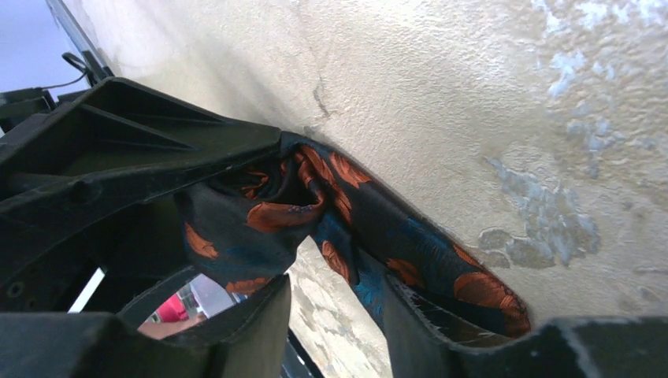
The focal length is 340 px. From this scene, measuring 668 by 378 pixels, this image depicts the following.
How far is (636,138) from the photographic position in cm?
6.6

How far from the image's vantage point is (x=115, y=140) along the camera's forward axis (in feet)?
0.466

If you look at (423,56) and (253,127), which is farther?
(253,127)

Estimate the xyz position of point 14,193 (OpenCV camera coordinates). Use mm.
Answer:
(-106, 0, 110)

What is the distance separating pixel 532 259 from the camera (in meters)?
0.094

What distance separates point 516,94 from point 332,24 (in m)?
0.066

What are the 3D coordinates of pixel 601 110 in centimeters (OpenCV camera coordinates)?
(5.2, -1.7, 6.8)

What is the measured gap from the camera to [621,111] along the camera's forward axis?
0.066m

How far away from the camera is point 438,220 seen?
0.380 ft

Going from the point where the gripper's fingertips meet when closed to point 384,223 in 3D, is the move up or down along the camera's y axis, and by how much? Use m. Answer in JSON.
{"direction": "up", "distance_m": 0.025}

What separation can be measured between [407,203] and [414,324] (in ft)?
0.160

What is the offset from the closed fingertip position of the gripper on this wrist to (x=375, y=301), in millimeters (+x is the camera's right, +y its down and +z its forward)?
(18, 13, 9)

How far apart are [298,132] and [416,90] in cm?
7.5

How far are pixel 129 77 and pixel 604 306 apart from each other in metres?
0.478

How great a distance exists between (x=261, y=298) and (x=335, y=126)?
0.232 feet

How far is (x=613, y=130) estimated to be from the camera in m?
0.068

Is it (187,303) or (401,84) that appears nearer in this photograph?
(401,84)

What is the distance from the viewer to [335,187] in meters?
0.144

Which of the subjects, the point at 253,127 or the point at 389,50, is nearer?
the point at 389,50

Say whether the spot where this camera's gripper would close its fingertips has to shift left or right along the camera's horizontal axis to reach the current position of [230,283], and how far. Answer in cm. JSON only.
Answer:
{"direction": "left", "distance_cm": 4.7}

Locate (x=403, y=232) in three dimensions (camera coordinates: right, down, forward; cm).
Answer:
(2.3, 1.4, 12.4)

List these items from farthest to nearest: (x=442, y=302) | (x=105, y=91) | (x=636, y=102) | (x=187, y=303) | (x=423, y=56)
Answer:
(x=187, y=303)
(x=105, y=91)
(x=442, y=302)
(x=423, y=56)
(x=636, y=102)

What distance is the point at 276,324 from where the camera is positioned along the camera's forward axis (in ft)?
0.362

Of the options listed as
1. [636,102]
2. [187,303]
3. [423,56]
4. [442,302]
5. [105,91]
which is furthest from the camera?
[187,303]

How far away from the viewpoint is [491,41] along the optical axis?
3.07 inches

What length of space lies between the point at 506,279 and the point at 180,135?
0.138m

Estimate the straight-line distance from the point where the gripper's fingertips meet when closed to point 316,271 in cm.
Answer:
7.5
